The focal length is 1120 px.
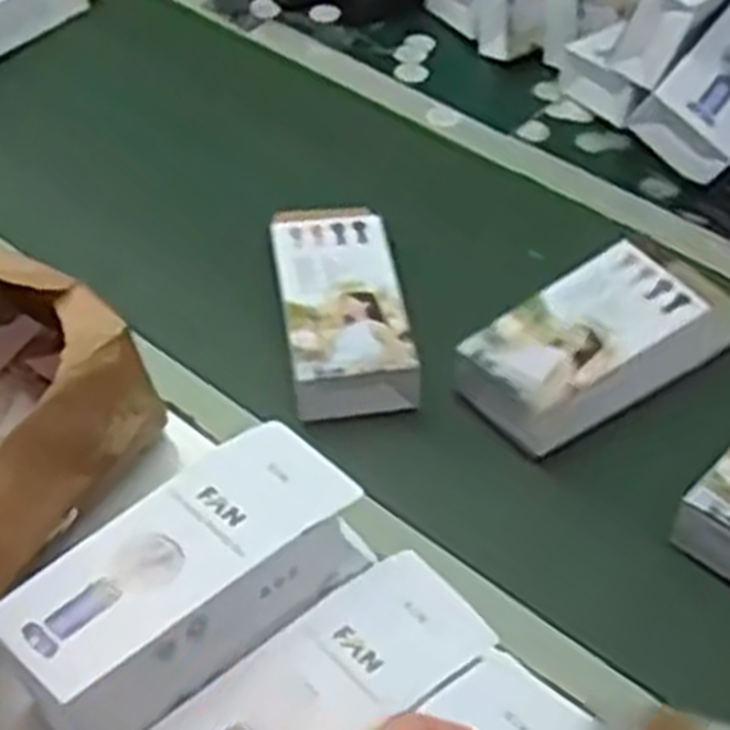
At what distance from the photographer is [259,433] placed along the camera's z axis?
0.780 meters

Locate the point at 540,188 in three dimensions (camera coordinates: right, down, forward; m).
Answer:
(0.162, -0.163, 1.083)

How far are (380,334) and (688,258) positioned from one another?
0.290m

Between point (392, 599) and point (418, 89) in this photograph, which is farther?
point (418, 89)

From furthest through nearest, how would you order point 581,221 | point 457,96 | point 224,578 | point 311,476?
point 457,96 > point 581,221 > point 311,476 > point 224,578

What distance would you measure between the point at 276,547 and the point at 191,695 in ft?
0.355

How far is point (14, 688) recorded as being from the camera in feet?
2.386

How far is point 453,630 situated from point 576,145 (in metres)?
0.554

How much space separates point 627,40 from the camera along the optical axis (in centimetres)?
106.5

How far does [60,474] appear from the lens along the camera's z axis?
750 mm

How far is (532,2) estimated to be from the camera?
1.150m

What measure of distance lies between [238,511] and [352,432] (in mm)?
209

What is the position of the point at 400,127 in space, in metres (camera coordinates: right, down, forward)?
(0.033, -0.235, 1.144)

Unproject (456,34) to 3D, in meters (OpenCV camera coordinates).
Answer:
(0.095, -0.350, 1.241)

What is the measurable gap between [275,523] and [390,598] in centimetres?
9.7

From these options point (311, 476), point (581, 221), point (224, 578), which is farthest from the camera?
point (581, 221)

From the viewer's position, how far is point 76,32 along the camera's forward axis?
3.994 ft

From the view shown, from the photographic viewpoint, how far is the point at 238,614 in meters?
0.692

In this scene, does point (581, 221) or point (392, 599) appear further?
point (581, 221)

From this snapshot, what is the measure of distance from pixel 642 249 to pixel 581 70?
0.277 m

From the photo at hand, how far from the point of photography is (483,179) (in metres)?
1.099

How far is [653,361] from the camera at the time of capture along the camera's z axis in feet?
3.007

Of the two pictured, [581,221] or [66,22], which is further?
[66,22]
